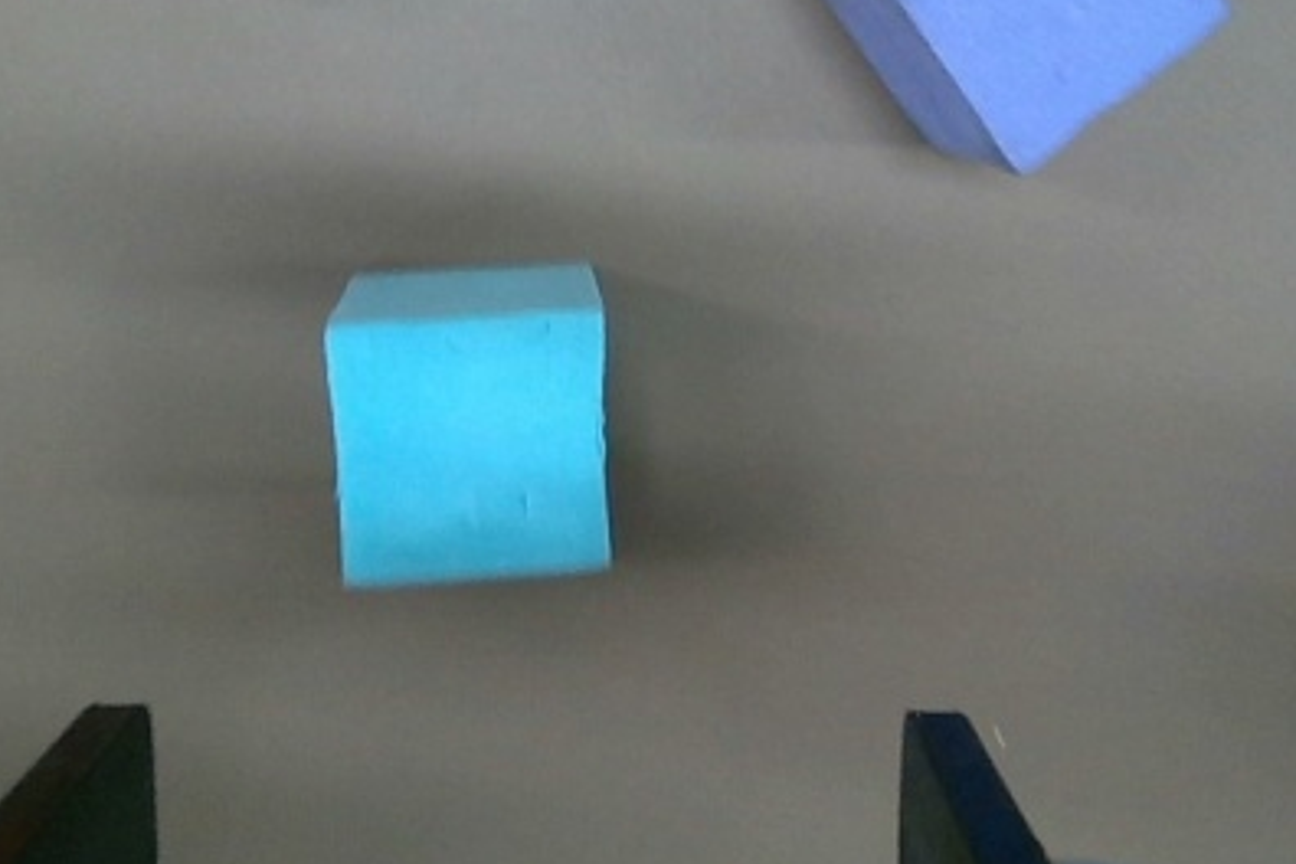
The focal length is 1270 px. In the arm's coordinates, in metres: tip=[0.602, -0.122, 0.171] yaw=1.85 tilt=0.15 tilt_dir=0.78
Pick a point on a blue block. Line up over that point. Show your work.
Blue block: pixel (466, 368)
Spot straight below the gripper: (527, 430)
Gap right in the image ≈ -0.013 m
Gap up in the image ≈ 0.015 m
Image right, in the arm's axes = (cos(yaw), sin(yaw)) = (cos(1.85), sin(1.85)) = (-0.276, 0.961)
Image up, in the arm's axes = (-sin(yaw), cos(yaw)) = (-0.961, -0.276)
Move = gap right × image right + gap up × image up = -0.013 × (-0.276, 0.961) + 0.015 × (-0.961, -0.276) = (-0.011, -0.017) m
Goal = tip + move = (0.602, -0.122) + (-0.011, -0.017) = (0.591, -0.139) m
Distance to move = √((-0.011)² + (-0.017)²) = 0.02025 m
Lined up before the move (within 0.02 m)? 0.02025 ≥ 0.02, so no
